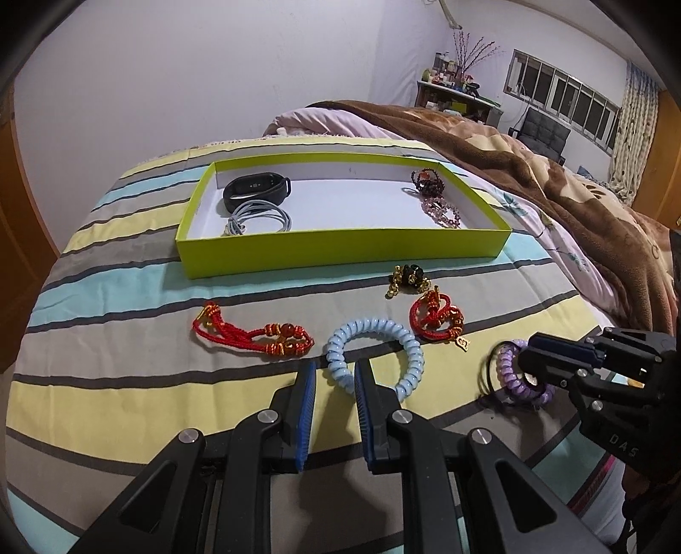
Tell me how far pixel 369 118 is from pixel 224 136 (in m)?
0.845

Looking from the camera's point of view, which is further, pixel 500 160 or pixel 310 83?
pixel 310 83

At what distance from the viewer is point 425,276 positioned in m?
0.194

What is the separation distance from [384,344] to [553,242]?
0.515 meters

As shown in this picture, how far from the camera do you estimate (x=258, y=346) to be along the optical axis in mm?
136

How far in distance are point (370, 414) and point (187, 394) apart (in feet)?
0.326

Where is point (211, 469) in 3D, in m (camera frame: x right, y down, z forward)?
(-0.036, 0.049, 0.056)

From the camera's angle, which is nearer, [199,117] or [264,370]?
[264,370]

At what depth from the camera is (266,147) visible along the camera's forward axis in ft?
1.149

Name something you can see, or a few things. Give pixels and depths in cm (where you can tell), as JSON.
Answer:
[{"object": "red cord bracelet", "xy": [251, 337]}, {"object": "grey cable", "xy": [260, 217]}, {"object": "brown blanket", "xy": [553, 179]}, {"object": "pale blue coil hair tie", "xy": [377, 354]}, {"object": "black-gold charm", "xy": [409, 279], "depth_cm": 17.8}, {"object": "purple coil tie", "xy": [526, 384]}]

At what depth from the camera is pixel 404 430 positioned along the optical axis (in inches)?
2.75

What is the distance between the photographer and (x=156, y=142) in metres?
0.788

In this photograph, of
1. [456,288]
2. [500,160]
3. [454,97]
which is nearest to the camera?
[456,288]

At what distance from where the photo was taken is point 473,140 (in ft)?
2.065

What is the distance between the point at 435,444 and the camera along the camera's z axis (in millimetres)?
62

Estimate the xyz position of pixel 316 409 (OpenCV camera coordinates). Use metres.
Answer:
(-0.010, 0.056, 0.123)

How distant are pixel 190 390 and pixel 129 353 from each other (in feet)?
0.178

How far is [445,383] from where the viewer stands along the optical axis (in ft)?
0.449
